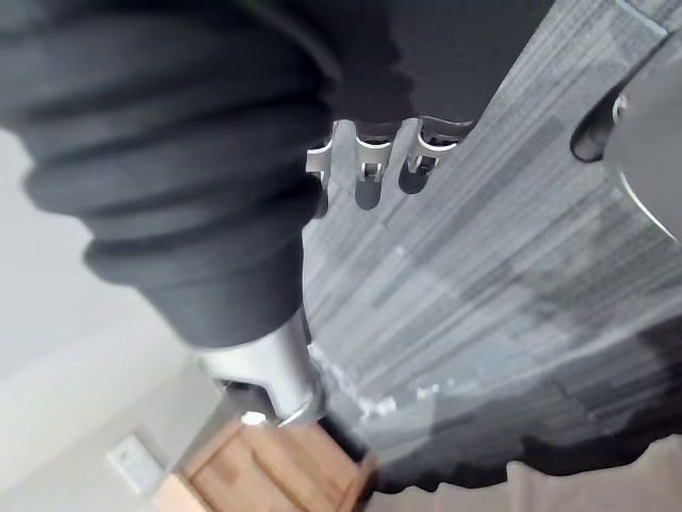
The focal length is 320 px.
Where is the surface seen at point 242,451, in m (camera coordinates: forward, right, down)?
(0.860, -0.239, 0.489)

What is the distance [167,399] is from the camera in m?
1.07

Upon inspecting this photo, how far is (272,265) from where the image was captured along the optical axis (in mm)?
78

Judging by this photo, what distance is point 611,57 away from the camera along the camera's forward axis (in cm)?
41.0

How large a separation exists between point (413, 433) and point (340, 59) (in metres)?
0.96

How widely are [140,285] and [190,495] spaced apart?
2.951 feet

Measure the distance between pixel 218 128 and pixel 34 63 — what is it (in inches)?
1.02

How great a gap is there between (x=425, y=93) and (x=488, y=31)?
20mm

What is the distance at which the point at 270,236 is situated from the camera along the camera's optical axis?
0.06 m

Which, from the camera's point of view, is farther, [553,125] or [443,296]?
[443,296]

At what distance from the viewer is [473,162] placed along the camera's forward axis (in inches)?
21.53

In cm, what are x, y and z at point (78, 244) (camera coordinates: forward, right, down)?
(82.5, -65.2, -6.3)

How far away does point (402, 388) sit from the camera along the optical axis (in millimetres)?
828

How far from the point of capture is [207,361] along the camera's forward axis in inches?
3.50

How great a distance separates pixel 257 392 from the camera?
10.1cm

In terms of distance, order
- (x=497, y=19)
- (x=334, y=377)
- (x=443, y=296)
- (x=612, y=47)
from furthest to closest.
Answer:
(x=334, y=377) → (x=443, y=296) → (x=612, y=47) → (x=497, y=19)

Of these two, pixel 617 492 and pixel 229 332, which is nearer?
pixel 229 332

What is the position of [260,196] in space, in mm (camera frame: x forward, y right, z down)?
(61, -14, -14)

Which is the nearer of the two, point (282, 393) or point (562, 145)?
point (282, 393)

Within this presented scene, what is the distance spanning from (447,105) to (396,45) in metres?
0.03

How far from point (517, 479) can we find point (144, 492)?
1.05 meters

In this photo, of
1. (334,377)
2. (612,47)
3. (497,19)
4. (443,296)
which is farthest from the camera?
(334,377)

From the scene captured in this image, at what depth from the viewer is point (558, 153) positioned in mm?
484
